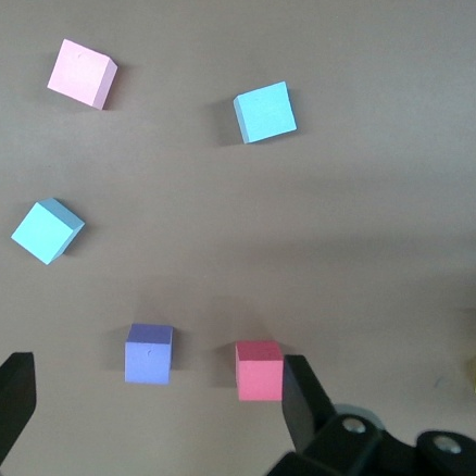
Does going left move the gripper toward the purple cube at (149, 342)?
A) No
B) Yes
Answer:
B) Yes
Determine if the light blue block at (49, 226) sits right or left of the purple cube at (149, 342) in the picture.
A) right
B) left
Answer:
B) left
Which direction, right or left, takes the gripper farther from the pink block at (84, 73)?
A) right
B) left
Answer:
A) right
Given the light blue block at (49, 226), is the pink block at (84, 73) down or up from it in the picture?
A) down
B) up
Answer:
B) up
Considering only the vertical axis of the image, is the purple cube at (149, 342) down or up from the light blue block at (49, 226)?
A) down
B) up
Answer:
A) down
